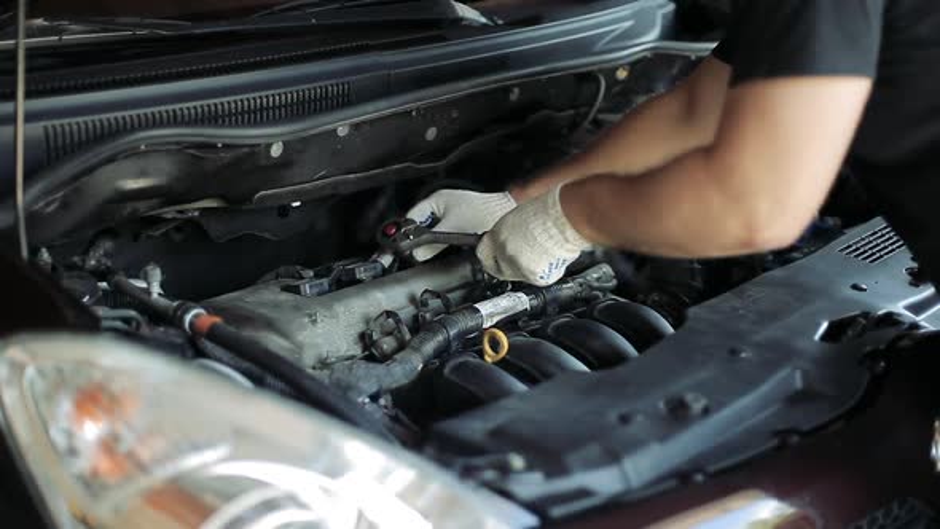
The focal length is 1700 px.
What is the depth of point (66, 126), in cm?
169.9
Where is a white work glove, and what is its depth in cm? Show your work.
Location: (459, 214)
Opposite edges: (408, 217), (512, 198)
Size in the image = sqrt((512 - 408)^2 + (217 - 198)^2) = 106 px
True size ≈ 12.2 cm
Depth = focal length * true size / size in the image = 1700 * 12.2 / 106 = 195.7 cm
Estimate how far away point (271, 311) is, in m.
1.789
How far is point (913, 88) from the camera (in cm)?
167.9
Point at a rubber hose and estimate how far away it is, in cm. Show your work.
Location: (263, 362)
Opposite edges: (113, 279), (394, 438)
Size in the image = sqrt((394 - 113)^2 + (438 - 279)^2) = 323 px
True size ≈ 28.9 cm
Depth = focal length * true size / size in the image = 1700 * 28.9 / 323 = 152.1 cm
